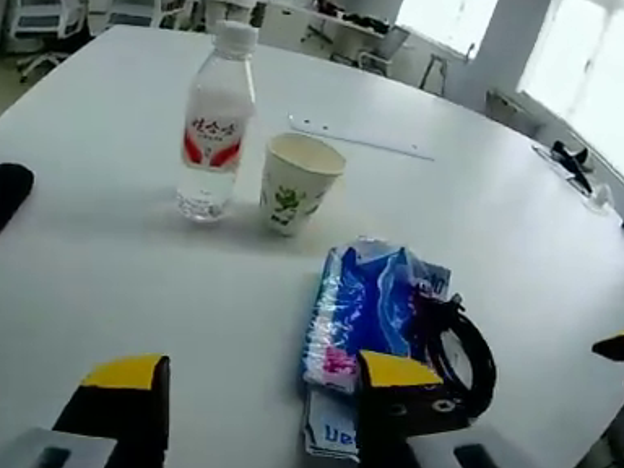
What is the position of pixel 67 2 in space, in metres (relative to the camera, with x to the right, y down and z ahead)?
(-1.663, -1.619, 1.523)

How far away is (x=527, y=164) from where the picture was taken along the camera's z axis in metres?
0.97

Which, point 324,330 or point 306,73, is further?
point 306,73

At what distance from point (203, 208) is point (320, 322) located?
145 millimetres

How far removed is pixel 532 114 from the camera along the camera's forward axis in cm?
225.1

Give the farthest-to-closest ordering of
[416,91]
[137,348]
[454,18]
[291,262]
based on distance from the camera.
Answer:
[454,18]
[416,91]
[291,262]
[137,348]

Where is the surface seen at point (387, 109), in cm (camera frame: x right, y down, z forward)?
(19.1, -29.8, 78.7)

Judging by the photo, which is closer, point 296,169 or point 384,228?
point 296,169

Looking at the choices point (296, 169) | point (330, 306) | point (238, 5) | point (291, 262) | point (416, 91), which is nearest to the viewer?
point (330, 306)

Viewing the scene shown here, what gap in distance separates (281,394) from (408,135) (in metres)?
0.61

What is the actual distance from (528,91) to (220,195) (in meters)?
3.12

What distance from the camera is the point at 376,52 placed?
10.078 ft

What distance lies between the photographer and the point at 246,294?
0.868ft

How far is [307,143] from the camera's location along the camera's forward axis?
0.32 metres

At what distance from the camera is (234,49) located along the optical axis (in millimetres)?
216

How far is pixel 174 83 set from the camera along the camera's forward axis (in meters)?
0.52

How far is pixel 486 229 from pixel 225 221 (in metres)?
0.40

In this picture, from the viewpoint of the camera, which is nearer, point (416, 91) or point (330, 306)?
point (330, 306)

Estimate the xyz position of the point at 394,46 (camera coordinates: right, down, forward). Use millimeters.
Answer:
(834, -1740, 2841)

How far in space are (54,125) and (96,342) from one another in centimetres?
31.5

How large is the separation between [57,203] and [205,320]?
181mm

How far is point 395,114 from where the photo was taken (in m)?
0.78

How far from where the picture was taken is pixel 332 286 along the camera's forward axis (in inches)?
10.58
